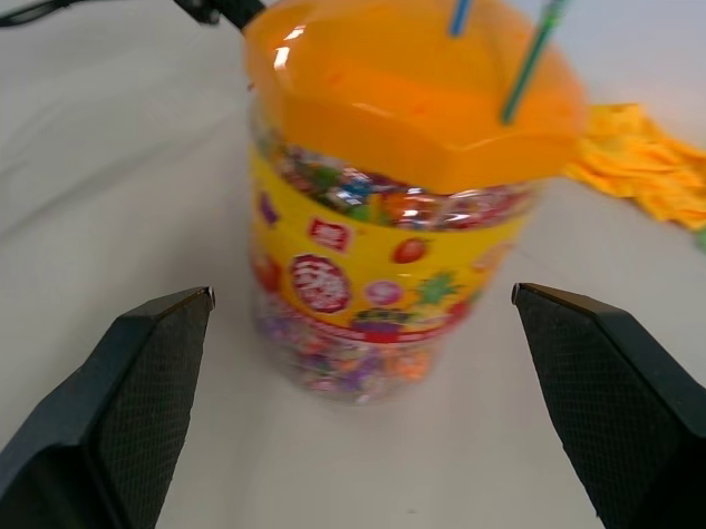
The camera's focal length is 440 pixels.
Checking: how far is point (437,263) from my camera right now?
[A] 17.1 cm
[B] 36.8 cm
A
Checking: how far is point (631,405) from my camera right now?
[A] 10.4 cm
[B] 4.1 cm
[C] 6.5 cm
C
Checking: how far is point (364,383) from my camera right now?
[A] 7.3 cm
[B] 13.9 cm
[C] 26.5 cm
C
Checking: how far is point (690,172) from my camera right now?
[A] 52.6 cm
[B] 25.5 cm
A
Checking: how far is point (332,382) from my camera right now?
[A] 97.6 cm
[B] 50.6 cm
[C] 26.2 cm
C
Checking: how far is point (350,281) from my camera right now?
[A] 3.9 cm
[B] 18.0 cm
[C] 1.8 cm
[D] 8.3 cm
B
